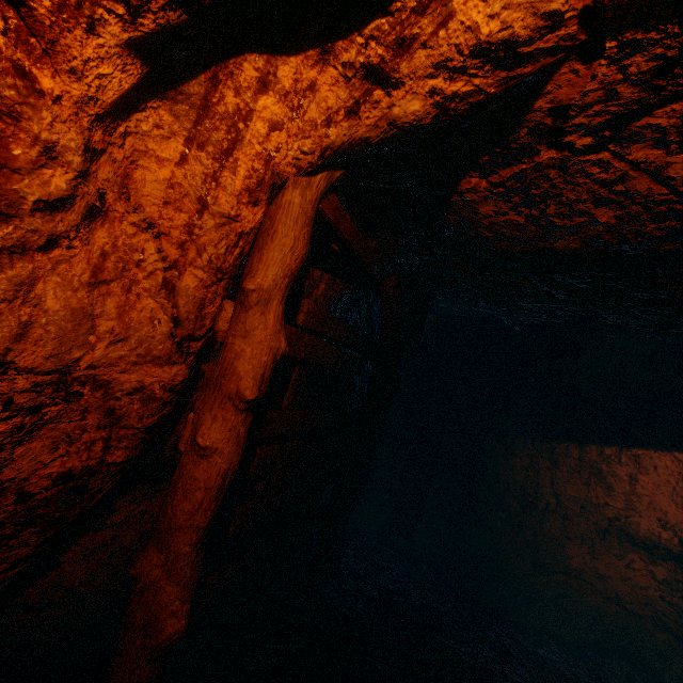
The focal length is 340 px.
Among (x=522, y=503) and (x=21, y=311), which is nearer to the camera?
(x=21, y=311)

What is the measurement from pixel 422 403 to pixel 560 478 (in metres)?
2.46

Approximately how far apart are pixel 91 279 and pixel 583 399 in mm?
6267

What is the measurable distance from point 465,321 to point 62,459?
6.13 m

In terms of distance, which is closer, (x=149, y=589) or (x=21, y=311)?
(x=21, y=311)

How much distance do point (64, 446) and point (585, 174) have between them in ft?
11.4

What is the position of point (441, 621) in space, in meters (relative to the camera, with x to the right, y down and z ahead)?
(1.34, 3.75, 4.57)

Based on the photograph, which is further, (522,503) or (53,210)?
(522,503)

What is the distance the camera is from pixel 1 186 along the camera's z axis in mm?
1213

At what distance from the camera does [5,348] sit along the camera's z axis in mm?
1421

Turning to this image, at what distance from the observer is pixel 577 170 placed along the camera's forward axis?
2.18 meters

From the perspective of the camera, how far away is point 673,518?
4930 millimetres

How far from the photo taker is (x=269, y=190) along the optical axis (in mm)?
1954

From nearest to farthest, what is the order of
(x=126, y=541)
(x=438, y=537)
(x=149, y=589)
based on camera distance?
(x=149, y=589)
(x=126, y=541)
(x=438, y=537)

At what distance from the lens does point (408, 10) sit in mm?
1453

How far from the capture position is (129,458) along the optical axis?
214cm

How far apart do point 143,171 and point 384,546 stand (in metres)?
6.80

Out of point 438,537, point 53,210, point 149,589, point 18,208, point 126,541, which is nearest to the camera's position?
point 18,208

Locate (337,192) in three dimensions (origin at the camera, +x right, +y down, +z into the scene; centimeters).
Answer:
(-3, -137, 315)

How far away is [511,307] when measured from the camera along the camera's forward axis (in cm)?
507

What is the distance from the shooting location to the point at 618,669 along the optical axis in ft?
16.0

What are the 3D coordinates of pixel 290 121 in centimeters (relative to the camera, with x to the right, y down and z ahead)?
(-27, -116, 179)

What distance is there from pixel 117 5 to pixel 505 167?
87.1 inches
